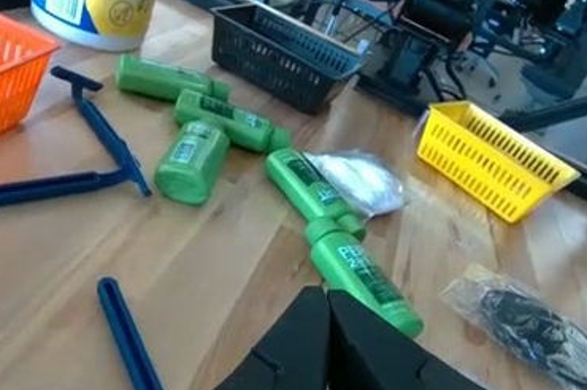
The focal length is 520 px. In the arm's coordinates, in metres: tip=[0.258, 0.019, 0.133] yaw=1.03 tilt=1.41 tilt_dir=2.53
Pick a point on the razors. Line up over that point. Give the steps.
Razors: pixel (91, 118)
Going straight down, the gripper lands: below the image
Error right in the image ≈ -0.116 m
Error up in the image ≈ 0.285 m
Image right, in the arm's axes = (cos(yaw), sin(yaw)) = (cos(1.03), sin(1.03)) = (0.515, 0.857)
Image up, in the arm's axes = (-sin(yaw), cos(yaw)) = (-0.857, 0.515)
Move = error right × image right + error up × image up = -0.116 × (0.515, 0.857) + 0.285 × (-0.857, 0.515) = (-0.304, 0.047) m
New position = tip + move = (0.258, 0.019) + (-0.304, 0.047) = (-0.046, 0.066) m
Distance to move = √((-0.304)² + 0.047²) = 0.308 m
Lined up before moving (within 0.02 m)? 0.308 ≥ 0.02, so no
